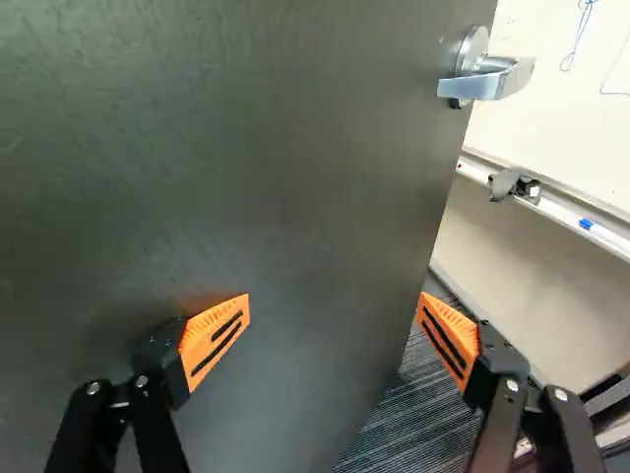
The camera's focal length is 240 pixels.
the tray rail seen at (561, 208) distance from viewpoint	58.5 centimetres
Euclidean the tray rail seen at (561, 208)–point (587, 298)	33.4 centimetres
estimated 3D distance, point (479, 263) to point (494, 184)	50.2 centimetres
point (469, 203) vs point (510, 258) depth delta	13.7 centimetres
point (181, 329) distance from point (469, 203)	118.1 centimetres
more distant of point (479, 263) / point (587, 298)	point (479, 263)
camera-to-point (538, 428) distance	9.7 centimetres
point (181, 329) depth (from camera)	13.5 centimetres
